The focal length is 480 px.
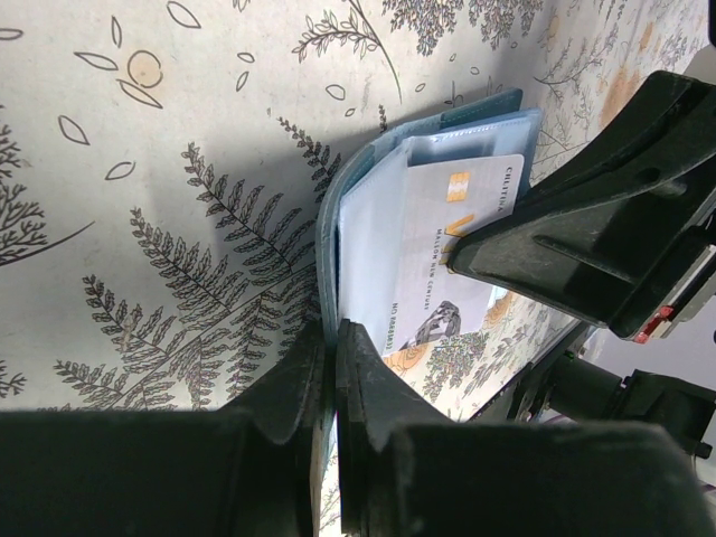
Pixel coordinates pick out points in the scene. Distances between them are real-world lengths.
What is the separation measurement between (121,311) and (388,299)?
0.318ft

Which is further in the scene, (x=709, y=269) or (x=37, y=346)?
(x=709, y=269)

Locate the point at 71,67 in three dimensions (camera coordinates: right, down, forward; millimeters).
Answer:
(-53, -37, 87)

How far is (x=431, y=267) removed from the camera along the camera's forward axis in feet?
0.637

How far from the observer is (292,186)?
0.462 feet

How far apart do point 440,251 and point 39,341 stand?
139 millimetres

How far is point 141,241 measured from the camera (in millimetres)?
110

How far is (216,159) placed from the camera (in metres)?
0.118

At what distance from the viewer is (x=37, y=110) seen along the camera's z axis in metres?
0.085

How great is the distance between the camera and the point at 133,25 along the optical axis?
0.304 ft

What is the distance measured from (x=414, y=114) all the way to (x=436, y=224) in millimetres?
41

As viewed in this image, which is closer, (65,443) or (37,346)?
(65,443)

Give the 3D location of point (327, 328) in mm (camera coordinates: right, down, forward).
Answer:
(-8, 16, 129)

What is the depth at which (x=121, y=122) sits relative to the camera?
0.097 m

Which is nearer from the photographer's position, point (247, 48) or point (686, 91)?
point (247, 48)

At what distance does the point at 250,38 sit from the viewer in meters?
0.113

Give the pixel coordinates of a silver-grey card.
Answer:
(430, 257)

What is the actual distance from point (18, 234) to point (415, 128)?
0.125m
